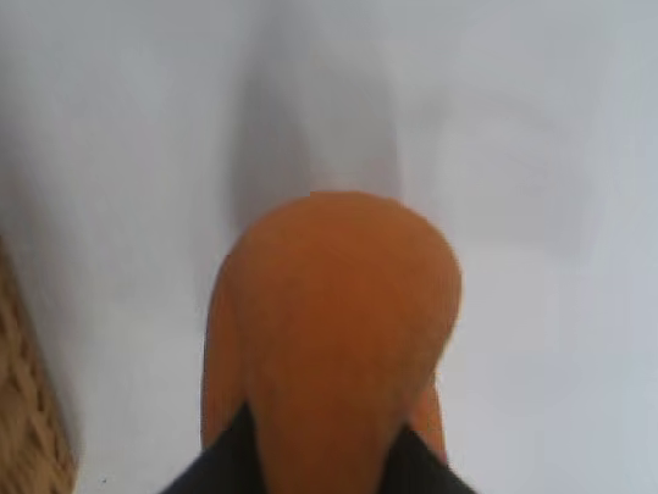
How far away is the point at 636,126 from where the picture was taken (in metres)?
0.140

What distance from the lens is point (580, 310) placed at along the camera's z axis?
0.160 meters

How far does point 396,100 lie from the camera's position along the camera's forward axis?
148 mm

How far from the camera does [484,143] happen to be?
148 mm

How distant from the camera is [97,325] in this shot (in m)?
0.196

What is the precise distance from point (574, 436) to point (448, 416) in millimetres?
34

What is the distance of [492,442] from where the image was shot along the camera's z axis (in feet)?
0.595

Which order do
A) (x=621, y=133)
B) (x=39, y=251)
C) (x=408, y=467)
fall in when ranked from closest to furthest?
(x=408, y=467) → (x=621, y=133) → (x=39, y=251)

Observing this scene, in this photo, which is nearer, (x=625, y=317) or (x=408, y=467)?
(x=408, y=467)

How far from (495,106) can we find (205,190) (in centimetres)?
7.8

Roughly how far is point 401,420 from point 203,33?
0.105 metres

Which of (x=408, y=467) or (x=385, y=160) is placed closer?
(x=408, y=467)

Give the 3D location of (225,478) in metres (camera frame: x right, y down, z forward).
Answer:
(-0.013, 0.029, 0.077)

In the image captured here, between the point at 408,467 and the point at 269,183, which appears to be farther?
the point at 269,183

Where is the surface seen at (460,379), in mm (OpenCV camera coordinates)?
(37, 37, 176)

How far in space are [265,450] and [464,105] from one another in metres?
0.095

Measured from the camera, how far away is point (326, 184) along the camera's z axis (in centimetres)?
16.0

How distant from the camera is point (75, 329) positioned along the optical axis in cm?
19.8

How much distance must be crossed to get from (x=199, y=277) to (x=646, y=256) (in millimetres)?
117

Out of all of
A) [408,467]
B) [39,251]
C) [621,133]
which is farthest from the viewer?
[39,251]

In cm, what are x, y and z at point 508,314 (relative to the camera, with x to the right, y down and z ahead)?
(4.7, 1.8, 16.5)

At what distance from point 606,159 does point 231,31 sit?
3.64 inches

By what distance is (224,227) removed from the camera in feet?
0.563
